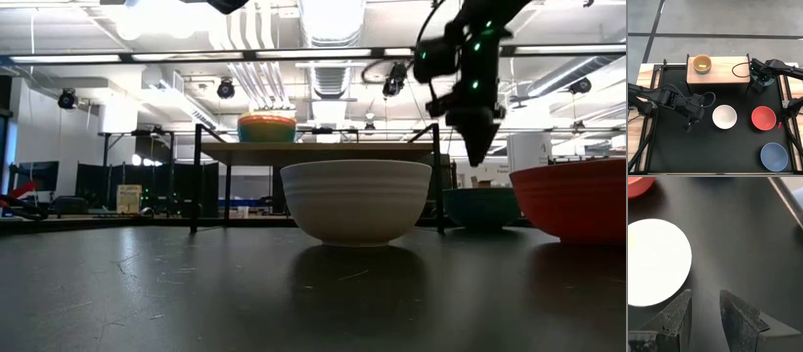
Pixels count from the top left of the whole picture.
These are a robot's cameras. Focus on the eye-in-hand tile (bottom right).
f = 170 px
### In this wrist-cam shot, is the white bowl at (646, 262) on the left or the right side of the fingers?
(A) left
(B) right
(A) left

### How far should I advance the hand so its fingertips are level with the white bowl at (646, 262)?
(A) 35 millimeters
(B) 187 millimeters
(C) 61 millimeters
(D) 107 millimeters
(B) 187 millimeters

